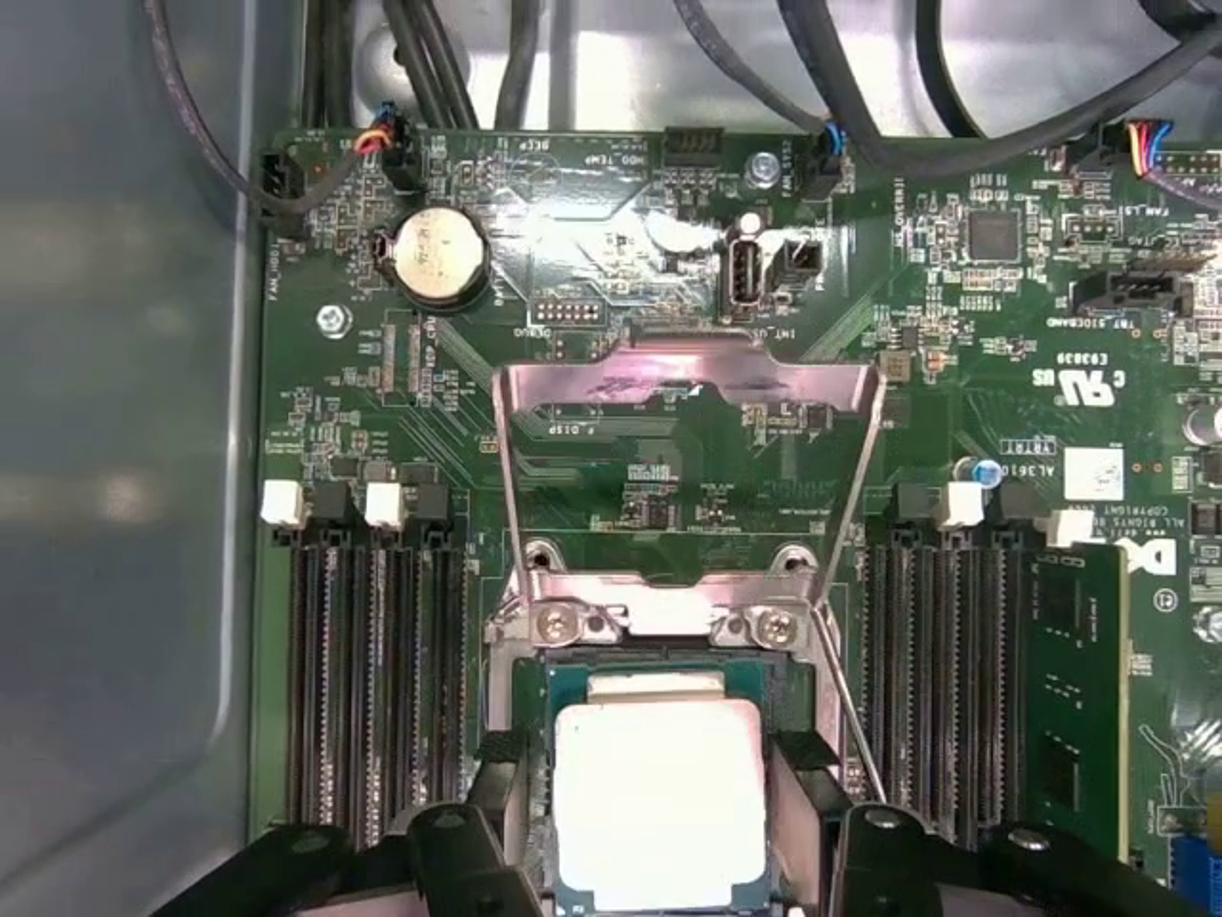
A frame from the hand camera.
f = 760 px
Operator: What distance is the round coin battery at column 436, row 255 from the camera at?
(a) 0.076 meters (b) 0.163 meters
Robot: b
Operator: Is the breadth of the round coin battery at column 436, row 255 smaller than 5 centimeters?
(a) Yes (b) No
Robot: a
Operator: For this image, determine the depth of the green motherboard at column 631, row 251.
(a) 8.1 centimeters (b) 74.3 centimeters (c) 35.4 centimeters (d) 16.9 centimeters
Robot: d
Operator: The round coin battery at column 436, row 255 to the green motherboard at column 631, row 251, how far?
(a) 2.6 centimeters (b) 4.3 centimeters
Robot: b
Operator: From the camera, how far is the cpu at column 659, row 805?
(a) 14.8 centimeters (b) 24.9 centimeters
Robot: a
